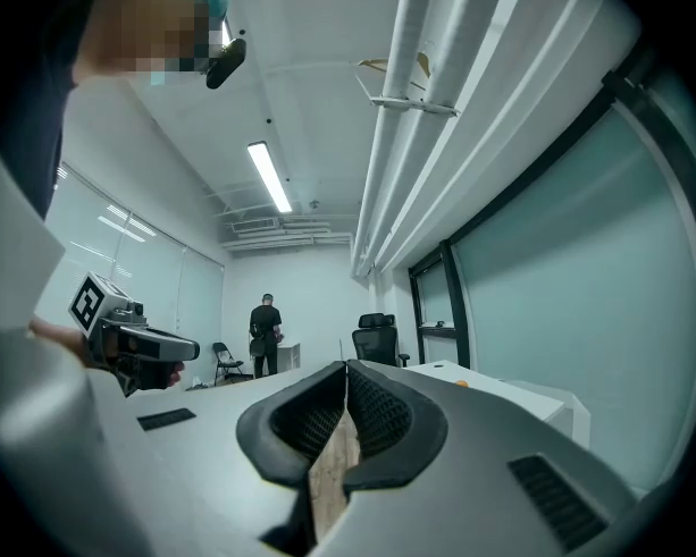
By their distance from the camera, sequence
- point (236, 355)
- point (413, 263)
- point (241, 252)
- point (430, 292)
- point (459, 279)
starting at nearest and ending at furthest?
1. point (459, 279)
2. point (430, 292)
3. point (413, 263)
4. point (236, 355)
5. point (241, 252)

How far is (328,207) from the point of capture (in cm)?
327.7

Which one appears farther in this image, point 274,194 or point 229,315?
point 229,315

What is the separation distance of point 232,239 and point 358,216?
2.980 m

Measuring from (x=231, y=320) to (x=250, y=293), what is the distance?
27.71 inches

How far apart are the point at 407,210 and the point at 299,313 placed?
109.42 inches

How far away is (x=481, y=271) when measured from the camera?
118.8cm

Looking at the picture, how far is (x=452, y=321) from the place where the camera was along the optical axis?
162.2 centimetres

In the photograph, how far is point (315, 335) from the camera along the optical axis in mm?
3298

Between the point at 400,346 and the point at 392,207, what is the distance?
1835 mm

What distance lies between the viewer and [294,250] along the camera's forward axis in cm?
370.5

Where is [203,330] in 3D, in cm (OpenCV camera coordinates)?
(-260.0, 94.7, 250.9)

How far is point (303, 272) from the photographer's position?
141.17 inches

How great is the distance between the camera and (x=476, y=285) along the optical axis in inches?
49.88

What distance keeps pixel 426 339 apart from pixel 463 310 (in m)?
0.983

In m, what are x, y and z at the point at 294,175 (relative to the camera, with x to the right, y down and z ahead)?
(-0.855, -1.646, 2.431)

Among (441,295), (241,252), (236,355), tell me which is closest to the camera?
(441,295)

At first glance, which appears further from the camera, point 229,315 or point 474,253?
point 229,315

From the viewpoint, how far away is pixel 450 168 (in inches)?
36.08

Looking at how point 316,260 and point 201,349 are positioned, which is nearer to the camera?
point 201,349

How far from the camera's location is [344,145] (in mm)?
1987

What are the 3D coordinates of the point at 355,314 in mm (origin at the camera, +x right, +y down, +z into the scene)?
(160, 738, 3432)

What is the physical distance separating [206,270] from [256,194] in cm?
171.9
